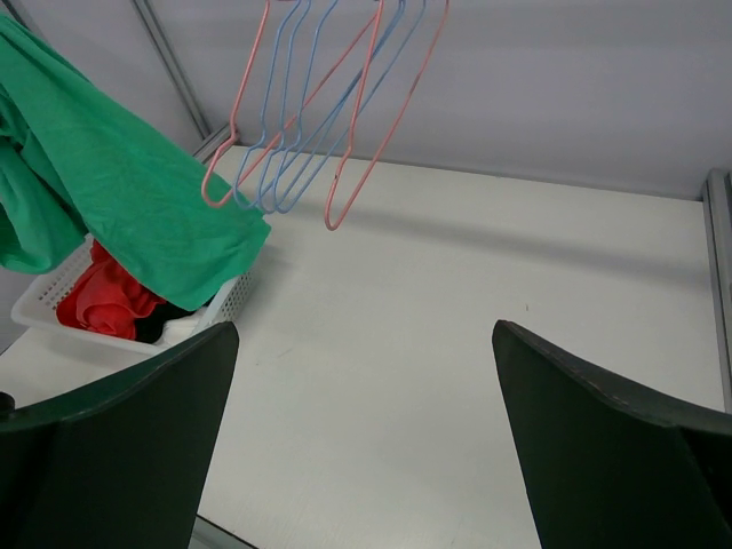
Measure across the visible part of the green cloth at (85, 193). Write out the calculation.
Physical size ≈ 21.3 cm
Edges: (25, 272), (141, 120)
Size in pixels = sqrt((141 - 25)^2 + (272 - 120)^2) = 191 px
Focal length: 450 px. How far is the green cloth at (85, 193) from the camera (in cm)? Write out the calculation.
Distance from the camera = focal length * physical size / size in pixels = 450 * 21.3 / 191 = 50.2 cm
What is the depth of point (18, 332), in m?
0.815
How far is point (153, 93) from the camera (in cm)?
98.9
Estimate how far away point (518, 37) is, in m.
0.678
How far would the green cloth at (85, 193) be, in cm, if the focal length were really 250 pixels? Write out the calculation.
Distance from the camera = focal length * physical size / size in pixels = 250 * 21.3 / 191 = 27.9 cm
